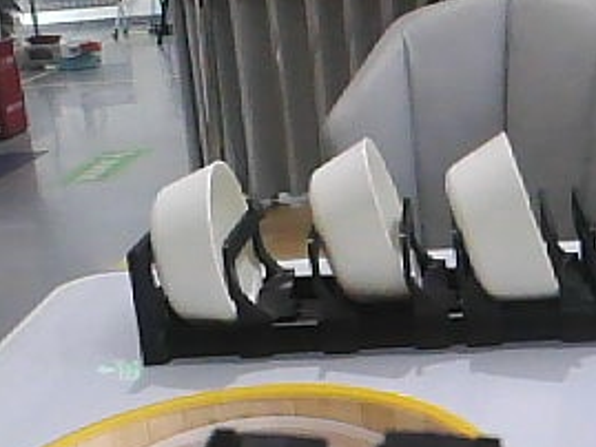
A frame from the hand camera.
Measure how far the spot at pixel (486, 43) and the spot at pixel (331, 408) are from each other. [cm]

~115.5 centimetres

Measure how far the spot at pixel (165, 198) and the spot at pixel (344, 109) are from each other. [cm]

~83.0 centimetres

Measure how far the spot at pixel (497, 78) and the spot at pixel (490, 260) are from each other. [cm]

~93.0 centimetres

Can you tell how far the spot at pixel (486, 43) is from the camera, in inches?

Maybe 62.0 inches.

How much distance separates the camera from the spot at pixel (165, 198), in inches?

Close to 29.1 inches.

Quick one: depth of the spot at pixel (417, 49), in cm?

I'd estimate 157.9 centimetres.

